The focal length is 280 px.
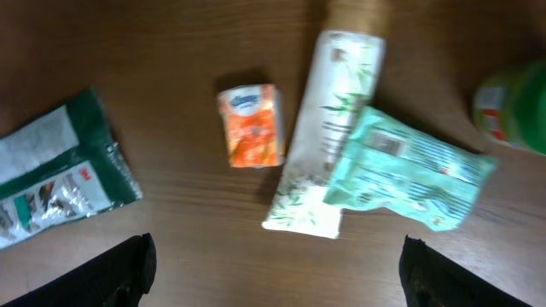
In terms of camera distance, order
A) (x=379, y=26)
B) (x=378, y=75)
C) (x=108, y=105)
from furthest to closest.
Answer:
(x=108, y=105), (x=378, y=75), (x=379, y=26)

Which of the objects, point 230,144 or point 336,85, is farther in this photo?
point 230,144

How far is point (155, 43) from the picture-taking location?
0.29 m

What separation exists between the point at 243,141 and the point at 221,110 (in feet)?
0.12

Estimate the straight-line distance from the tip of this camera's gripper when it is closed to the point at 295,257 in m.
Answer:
0.22

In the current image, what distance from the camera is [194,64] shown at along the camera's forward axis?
0.28m

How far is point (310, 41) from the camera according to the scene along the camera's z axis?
25.3cm

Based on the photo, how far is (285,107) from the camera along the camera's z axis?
0.881ft

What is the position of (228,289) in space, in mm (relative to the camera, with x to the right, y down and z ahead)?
(-50, 161, 324)

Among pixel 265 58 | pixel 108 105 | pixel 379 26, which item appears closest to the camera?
pixel 379 26

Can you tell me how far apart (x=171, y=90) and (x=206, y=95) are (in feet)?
0.13

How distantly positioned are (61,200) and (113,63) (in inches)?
7.11

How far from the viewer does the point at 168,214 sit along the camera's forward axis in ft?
1.06

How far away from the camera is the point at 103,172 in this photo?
0.32 metres

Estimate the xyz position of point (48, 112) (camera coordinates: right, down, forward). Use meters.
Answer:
(-0.273, -0.050, 0.337)

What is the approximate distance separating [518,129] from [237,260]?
27.6 centimetres

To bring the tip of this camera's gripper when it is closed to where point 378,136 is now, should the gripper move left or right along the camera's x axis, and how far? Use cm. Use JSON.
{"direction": "right", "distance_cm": 7.9}

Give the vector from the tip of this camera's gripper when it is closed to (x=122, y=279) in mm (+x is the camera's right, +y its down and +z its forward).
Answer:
(-43, 2, -15)

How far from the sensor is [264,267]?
1.007ft

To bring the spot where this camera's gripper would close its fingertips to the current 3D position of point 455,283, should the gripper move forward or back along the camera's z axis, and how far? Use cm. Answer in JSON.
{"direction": "back", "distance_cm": 2.8}

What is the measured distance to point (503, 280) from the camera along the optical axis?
251 millimetres

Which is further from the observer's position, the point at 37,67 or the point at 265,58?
the point at 37,67

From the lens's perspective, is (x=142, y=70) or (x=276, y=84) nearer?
(x=276, y=84)

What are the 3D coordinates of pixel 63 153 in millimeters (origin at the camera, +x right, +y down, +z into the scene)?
(-247, 1, 327)

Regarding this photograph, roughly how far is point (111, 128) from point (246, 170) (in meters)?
0.17

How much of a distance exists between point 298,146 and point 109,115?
0.735 feet

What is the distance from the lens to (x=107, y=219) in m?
0.35
